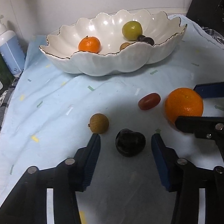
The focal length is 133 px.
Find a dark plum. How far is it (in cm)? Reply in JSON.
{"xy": [130, 142], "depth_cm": 11.6}
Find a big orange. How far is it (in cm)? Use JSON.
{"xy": [183, 105], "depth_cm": 12.4}
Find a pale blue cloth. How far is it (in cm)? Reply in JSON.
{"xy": [58, 107], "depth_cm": 17.6}
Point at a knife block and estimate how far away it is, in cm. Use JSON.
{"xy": [216, 9], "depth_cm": 26.9}
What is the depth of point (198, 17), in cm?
36.0
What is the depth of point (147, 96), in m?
0.162
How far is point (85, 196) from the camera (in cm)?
9.9
